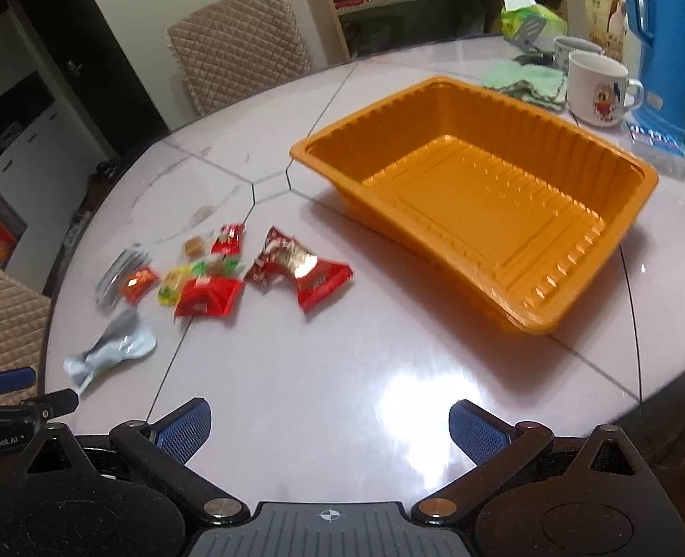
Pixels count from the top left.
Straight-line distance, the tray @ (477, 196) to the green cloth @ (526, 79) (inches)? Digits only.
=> 10.3
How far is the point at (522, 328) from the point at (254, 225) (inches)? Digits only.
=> 11.7
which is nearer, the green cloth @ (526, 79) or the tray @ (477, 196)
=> tray
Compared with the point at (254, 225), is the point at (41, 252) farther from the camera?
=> Yes
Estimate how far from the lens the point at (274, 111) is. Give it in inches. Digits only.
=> 22.6
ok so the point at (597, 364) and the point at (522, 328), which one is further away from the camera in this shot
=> point at (597, 364)
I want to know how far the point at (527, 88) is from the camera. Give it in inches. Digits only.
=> 16.4
